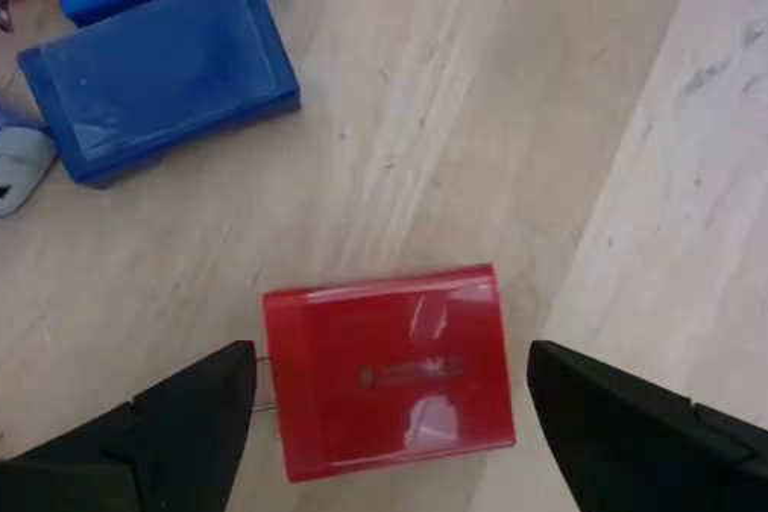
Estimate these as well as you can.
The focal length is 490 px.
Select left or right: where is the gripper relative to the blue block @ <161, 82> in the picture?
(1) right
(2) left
(1)
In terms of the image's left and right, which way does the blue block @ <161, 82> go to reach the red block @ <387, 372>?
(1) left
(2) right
(2)
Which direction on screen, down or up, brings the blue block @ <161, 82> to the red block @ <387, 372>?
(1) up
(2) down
(2)
